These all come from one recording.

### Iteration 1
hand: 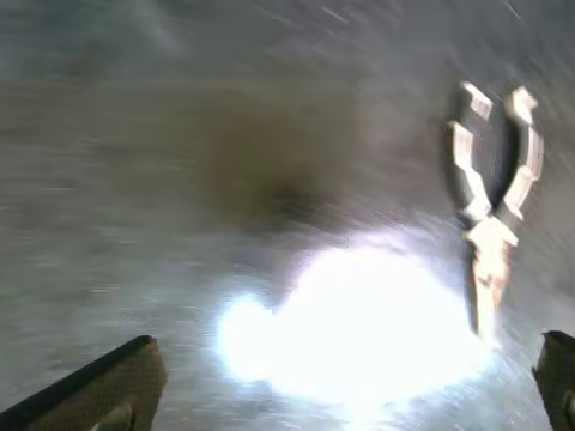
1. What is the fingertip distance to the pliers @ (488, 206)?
Approx. 20 cm.

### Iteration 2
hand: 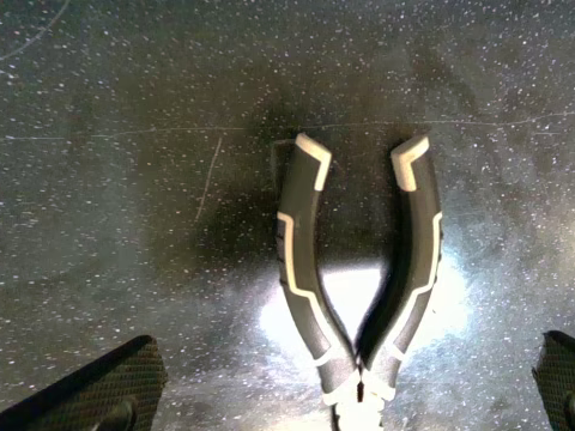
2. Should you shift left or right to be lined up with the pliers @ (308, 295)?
Left.
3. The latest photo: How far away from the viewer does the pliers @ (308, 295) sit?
Approx. 13 cm.
